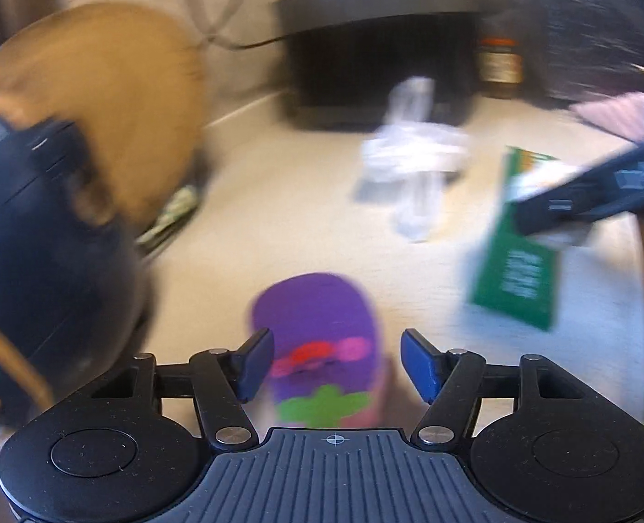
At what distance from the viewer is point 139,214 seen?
0.360m

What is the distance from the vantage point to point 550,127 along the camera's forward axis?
0.406 m

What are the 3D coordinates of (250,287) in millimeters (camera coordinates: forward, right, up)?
(286, -60, -22)

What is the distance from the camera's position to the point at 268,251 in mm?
319

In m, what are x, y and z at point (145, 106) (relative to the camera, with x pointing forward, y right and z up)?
(0.343, -0.213, 0.182)

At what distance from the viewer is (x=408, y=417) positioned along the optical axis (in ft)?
0.567

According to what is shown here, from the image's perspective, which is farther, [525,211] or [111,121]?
[111,121]

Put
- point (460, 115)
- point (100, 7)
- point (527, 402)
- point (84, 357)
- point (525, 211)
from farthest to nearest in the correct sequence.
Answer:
1. point (460, 115)
2. point (100, 7)
3. point (84, 357)
4. point (525, 211)
5. point (527, 402)

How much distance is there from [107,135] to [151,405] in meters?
0.376

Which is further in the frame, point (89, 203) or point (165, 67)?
point (165, 67)

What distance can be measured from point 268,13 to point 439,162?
0.527m

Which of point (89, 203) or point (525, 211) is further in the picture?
point (89, 203)

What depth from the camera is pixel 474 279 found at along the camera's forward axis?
23.7 cm

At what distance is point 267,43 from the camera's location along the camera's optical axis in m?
0.570

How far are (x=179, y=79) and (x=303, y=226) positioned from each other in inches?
9.82

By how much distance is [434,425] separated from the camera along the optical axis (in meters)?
0.063

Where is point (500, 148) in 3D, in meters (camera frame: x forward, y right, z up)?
(0.378, 0.226, 0.142)

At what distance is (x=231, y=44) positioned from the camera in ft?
1.725

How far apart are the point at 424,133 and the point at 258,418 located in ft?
0.984

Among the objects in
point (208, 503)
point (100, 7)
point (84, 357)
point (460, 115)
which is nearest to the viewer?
point (208, 503)

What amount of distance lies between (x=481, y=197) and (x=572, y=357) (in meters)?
0.190

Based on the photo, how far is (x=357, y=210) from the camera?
1.106 feet

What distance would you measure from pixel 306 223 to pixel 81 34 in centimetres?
38.0
